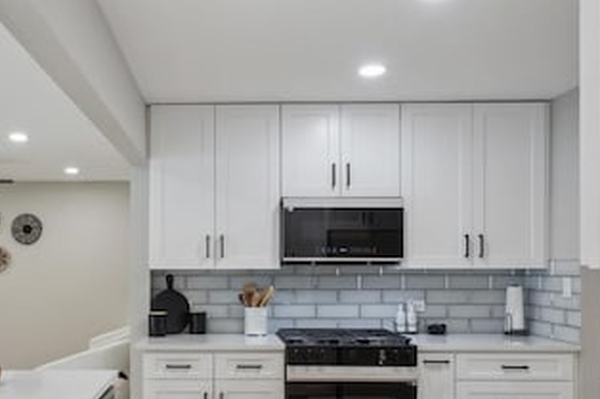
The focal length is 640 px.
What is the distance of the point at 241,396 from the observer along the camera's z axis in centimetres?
363

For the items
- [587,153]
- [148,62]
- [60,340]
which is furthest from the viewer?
[60,340]

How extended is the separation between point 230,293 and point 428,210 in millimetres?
1377

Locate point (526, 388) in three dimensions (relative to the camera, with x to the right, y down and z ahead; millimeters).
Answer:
(1285, 1104, 3831)

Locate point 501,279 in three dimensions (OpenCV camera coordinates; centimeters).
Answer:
(132, 56, 450)

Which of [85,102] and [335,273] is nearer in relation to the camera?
[85,102]

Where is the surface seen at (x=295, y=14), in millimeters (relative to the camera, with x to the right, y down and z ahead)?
(-37, -763, 2782)

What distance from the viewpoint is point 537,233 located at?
422cm

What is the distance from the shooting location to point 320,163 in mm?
4133

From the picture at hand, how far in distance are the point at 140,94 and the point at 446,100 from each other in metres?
1.90

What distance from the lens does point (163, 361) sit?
3.61 metres

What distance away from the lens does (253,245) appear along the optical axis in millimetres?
4022

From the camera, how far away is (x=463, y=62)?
11.6 feet

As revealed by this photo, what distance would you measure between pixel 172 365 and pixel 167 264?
25.6 inches

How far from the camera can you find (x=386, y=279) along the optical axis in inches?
173

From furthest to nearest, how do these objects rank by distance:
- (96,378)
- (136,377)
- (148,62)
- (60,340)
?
(60,340), (136,377), (148,62), (96,378)

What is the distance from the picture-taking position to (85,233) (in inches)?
292

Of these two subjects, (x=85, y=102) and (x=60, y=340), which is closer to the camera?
(x=85, y=102)

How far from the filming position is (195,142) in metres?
4.03

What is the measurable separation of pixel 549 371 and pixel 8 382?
9.91ft

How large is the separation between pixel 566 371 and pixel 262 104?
2.39 m

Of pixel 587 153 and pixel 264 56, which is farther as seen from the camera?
pixel 264 56

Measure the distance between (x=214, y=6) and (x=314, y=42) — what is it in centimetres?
64
